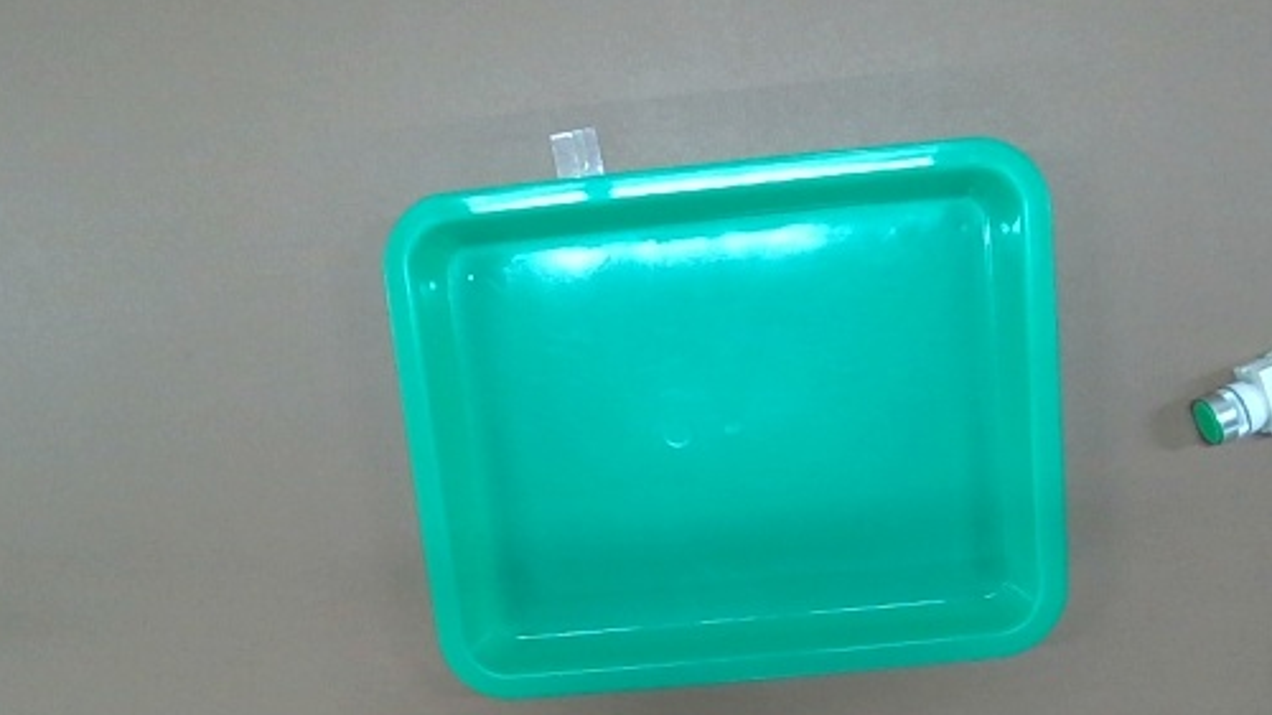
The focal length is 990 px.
[INFO] width of the green tray at (736, 408) in scene: 32.8cm
